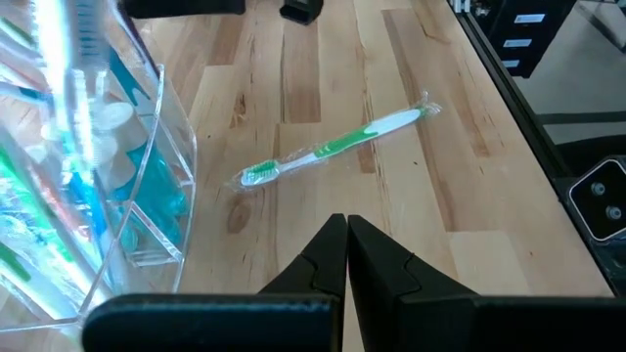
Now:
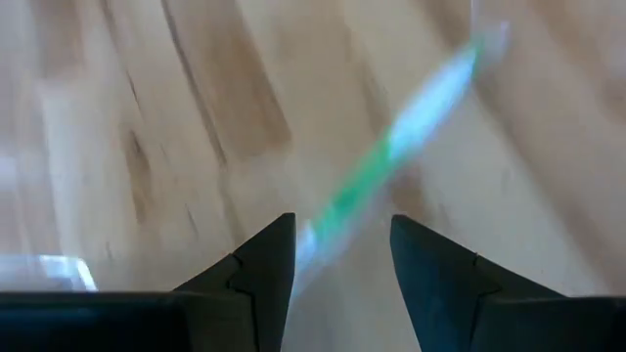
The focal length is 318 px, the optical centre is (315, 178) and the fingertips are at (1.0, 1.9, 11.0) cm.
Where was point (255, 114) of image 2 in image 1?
[307, 108]
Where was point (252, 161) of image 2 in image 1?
[297, 124]
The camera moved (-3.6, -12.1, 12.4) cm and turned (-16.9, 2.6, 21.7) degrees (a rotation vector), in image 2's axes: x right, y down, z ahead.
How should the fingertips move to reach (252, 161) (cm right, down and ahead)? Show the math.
In image 1: (297, 124)
Lens distortion: small
Corrected for the turn = (297, 124) rotated by (16.9, -2.6, -21.7) degrees = (241, 36)
Shift in y = 36 - 161 = -125 px
Pixels from centre = 36 - 178 = -142 px
Depth = (focal length · move down - pixels from centre · move ahead) / shift = (318 · (-12.1) - (-142) · 12.4) / (-125) = (-3847.8 - (-1760.8)) / (-125) = -2087 / (-125) = 16.7 cm
Right of the camera = (x - centre x) · depth / focal length = (252 - 315) · 16.7 / 318 = -3.3 cm
Down from the camera = (y - centre y) · depth / focal length = (161 - 178) · 16.7 / 318 = -0.9 cm
Offset = (right, down, depth) - fingertips = (-3.3, -0.9, 16.7) - (1.0, 1.9, 11.0) = (-4.3, -2.8, 5.7) cm
Between the fingers? no
